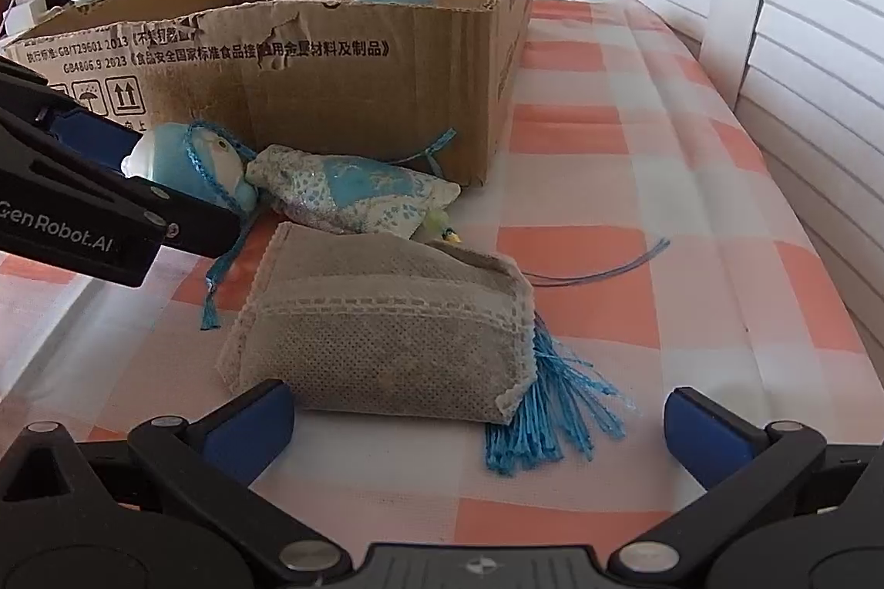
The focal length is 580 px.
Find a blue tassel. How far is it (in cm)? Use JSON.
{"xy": [547, 415], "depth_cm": 14.7}
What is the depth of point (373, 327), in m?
0.15
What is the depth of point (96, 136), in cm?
18.4
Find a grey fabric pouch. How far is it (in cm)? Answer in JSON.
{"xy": [385, 338], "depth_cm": 14.7}
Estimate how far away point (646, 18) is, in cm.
46.0
